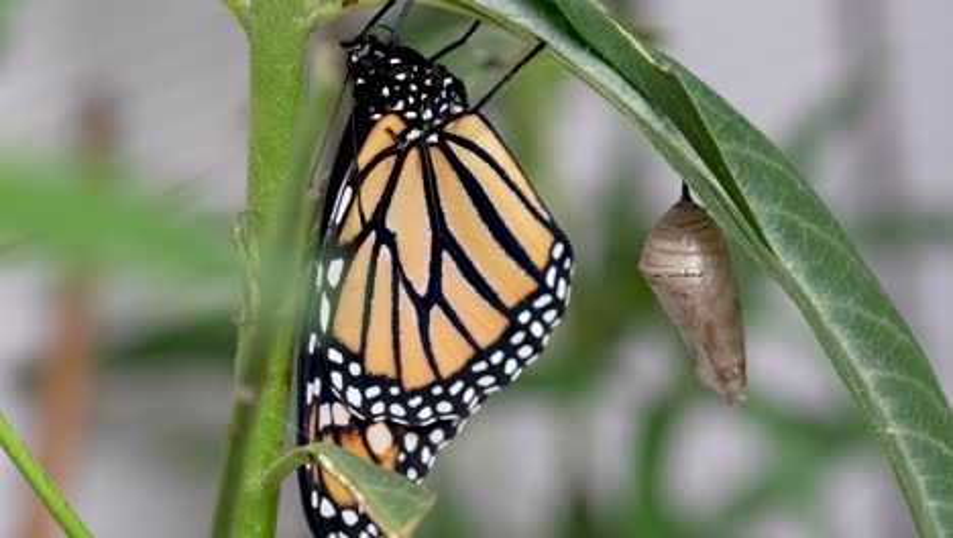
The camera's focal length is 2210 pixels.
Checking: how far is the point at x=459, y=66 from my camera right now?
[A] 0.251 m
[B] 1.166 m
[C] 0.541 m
A
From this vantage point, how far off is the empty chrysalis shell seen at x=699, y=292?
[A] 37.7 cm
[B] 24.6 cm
B
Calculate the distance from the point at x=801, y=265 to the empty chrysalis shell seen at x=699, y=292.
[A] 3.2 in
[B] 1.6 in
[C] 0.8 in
B
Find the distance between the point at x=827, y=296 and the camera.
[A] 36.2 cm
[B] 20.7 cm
B
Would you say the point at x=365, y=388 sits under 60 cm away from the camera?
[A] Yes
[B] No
A
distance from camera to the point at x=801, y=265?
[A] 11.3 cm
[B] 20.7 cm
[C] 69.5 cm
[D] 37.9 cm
B
